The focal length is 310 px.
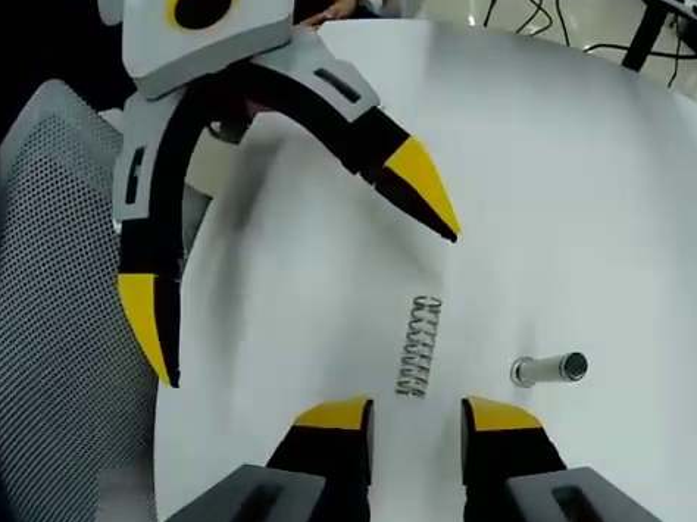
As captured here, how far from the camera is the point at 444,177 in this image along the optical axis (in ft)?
0.624

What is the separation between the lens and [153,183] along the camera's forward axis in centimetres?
11.1

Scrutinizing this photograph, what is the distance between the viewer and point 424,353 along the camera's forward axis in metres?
0.152

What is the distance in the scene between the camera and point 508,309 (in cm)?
15.1

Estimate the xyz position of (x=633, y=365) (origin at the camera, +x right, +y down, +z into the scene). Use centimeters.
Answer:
(16.6, 6.5, 11.9)

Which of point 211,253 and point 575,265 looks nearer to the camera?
point 575,265

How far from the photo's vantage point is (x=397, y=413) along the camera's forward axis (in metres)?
0.143

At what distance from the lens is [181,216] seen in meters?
0.131

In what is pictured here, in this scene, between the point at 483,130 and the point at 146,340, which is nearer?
the point at 146,340

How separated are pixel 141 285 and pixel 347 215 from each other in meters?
0.126

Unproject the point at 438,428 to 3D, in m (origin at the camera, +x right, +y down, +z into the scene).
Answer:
(0.042, 0.085, 0.136)

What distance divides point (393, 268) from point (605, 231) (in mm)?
147

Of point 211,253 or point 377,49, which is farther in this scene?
point 377,49

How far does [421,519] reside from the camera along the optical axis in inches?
4.63

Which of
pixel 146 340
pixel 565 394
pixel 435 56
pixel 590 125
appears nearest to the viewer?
pixel 146 340

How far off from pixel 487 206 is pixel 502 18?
76.71 inches

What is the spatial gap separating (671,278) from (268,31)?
0.948 feet

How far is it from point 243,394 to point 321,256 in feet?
0.311

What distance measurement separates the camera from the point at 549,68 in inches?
8.76

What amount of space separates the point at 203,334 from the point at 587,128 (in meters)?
0.333

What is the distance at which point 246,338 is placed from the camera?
174 millimetres

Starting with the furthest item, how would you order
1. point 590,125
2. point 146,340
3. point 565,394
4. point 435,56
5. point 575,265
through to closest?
1. point 435,56
2. point 590,125
3. point 575,265
4. point 565,394
5. point 146,340

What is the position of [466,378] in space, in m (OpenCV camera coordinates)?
(0.059, 0.061, 0.143)
